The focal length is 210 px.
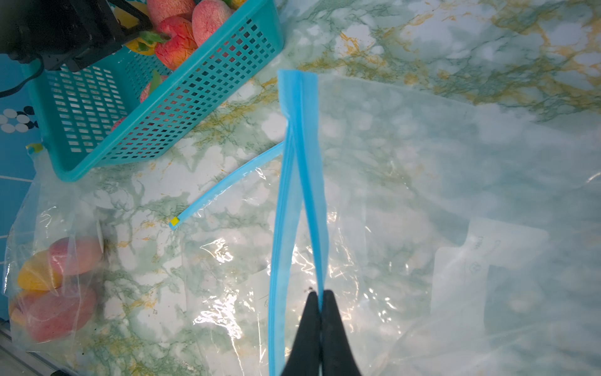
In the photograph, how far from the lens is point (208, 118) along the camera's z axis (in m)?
0.324

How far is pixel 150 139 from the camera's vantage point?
28.3cm

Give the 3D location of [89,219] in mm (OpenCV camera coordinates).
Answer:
(-402, 59, 378)

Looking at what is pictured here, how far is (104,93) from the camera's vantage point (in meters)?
0.343

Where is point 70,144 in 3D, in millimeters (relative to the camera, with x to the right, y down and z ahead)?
(-321, -49, 278)

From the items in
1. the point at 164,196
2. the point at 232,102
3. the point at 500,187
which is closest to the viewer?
the point at 500,187

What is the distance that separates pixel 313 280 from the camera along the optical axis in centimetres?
27.0

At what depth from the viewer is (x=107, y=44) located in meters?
0.248

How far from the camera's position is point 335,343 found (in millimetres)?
66

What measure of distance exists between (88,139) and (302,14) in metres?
0.340

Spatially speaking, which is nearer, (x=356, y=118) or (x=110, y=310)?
(x=356, y=118)

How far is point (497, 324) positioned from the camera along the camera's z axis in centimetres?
21.8

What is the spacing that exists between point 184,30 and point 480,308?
0.471m

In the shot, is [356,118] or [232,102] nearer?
[356,118]

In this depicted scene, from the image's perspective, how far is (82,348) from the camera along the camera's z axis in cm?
37.5

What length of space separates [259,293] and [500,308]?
277mm

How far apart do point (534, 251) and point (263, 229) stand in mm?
303

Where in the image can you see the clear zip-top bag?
[423, 195]
